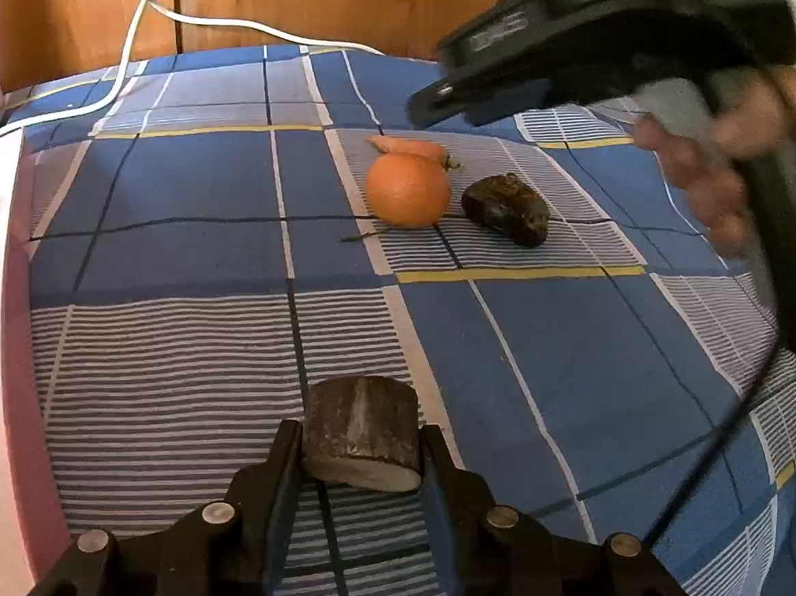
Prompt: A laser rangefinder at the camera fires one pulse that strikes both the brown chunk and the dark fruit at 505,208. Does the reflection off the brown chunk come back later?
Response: no

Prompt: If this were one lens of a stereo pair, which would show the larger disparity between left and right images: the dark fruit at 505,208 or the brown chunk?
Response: the brown chunk

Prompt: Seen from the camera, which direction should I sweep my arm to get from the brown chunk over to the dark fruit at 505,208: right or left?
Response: right

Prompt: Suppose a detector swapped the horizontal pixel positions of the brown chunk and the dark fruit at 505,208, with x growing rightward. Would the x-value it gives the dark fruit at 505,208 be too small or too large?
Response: too small

